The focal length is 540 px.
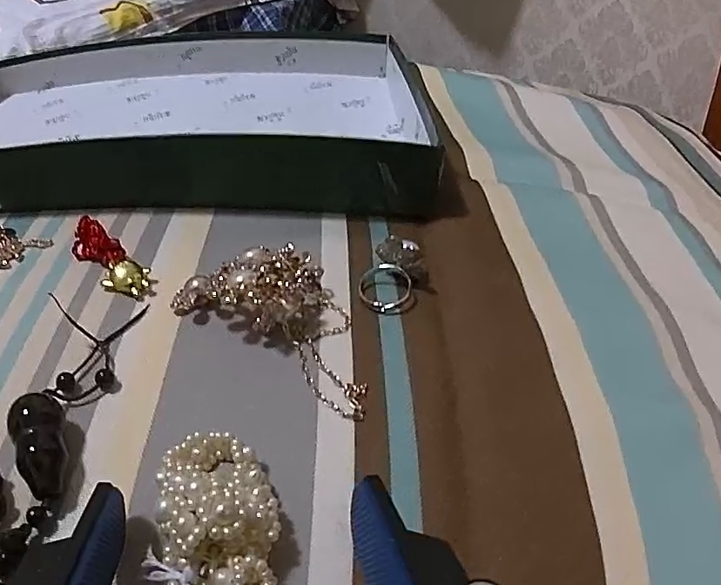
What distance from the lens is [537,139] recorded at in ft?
1.08

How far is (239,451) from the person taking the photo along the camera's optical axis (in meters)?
0.12

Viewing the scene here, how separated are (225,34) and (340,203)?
0.23 metres

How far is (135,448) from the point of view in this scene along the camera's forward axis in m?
0.13

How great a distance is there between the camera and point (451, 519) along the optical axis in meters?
0.12

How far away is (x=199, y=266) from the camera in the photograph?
7.53 inches

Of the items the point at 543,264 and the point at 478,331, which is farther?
the point at 543,264

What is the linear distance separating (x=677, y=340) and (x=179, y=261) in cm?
20.0

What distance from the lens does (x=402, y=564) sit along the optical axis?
0.08 m

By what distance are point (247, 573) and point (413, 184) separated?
0.543 ft

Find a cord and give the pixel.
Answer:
[43, 438]

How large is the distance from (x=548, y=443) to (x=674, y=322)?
0.10m

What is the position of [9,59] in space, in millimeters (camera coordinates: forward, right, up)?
(344, -274, 209)

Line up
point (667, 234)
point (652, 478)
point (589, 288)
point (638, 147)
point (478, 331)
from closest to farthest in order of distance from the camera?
point (652, 478), point (478, 331), point (589, 288), point (667, 234), point (638, 147)

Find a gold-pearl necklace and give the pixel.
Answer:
[269,294]

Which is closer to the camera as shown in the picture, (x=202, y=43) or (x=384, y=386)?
(x=384, y=386)

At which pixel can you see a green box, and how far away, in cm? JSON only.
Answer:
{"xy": [147, 177], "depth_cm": 21.0}

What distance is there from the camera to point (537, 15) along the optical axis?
2.503 feet

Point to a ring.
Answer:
(391, 281)

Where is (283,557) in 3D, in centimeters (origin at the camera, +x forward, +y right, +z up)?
(11.0, -1.6, -6.0)

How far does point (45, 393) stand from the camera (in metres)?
0.13
